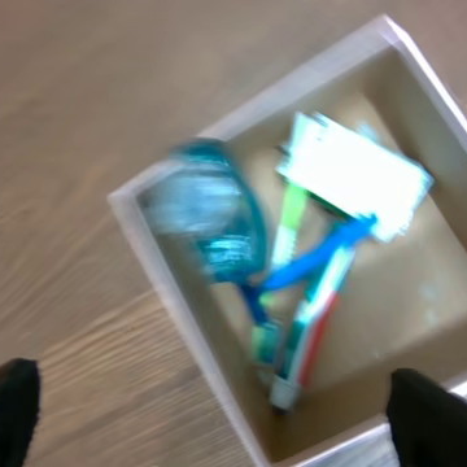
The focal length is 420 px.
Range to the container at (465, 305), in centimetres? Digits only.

30.6

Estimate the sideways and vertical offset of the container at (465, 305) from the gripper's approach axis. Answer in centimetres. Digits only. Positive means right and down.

(18.6, 10.9)

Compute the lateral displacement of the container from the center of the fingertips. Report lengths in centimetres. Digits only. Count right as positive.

18.6

